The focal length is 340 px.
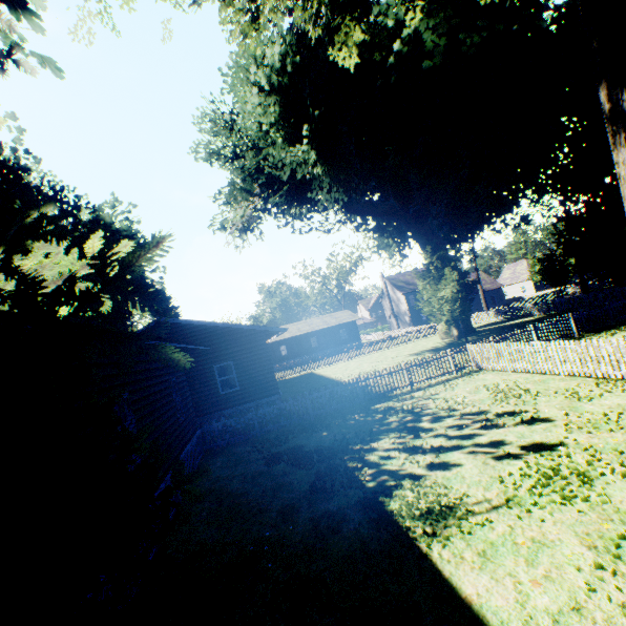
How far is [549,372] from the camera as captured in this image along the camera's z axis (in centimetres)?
1318

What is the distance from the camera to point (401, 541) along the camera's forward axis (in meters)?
5.62

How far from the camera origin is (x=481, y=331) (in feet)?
106

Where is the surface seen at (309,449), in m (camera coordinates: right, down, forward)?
(-0.15, 4.70, 11.54)

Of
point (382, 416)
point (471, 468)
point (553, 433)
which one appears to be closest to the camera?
point (471, 468)

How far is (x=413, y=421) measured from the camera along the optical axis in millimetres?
11569

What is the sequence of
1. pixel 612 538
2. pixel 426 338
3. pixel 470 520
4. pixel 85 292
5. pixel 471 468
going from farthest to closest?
pixel 426 338 → pixel 471 468 → pixel 470 520 → pixel 612 538 → pixel 85 292

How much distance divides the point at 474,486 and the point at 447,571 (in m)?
2.35

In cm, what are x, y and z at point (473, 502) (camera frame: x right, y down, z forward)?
(293, 349, 620)

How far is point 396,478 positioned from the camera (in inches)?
310

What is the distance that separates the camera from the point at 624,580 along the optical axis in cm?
400

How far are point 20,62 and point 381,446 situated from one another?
10764 mm

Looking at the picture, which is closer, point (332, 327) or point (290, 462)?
point (290, 462)

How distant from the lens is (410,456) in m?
8.88

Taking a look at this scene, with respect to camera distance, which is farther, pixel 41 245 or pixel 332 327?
pixel 332 327

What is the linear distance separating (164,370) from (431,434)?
8.90 metres

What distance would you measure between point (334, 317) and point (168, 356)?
2143 inches

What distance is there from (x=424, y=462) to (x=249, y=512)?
445 cm

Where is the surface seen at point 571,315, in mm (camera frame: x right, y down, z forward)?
(13950, 164, 18491)

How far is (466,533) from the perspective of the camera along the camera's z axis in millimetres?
5406

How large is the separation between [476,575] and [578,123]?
3428cm

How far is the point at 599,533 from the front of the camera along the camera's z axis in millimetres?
4791

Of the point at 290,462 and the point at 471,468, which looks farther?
the point at 290,462
